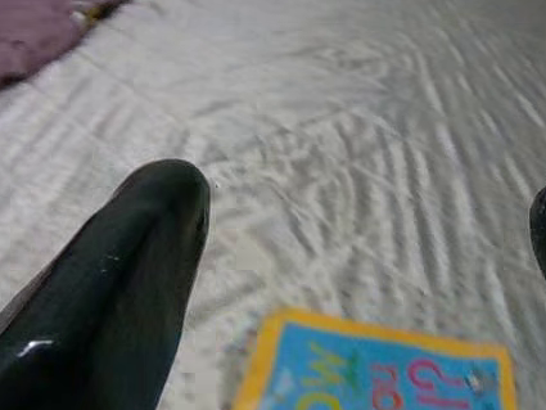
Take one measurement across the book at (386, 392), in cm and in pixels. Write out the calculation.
True size ≈ 18.8 cm
Edge pixels: (238, 392), (514, 392)
Apparent size = 514 - 238 = 276 px
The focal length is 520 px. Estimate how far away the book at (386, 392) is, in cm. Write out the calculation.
Depth = focal length · true size / apparent size = 520 · 18.8 / 276 = 35.4 cm
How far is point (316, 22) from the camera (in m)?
0.977
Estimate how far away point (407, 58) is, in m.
0.874
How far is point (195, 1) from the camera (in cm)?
100.8
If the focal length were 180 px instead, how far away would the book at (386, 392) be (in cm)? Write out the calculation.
Depth = focal length · true size / apparent size = 180 · 18.8 / 276 = 12.3 cm
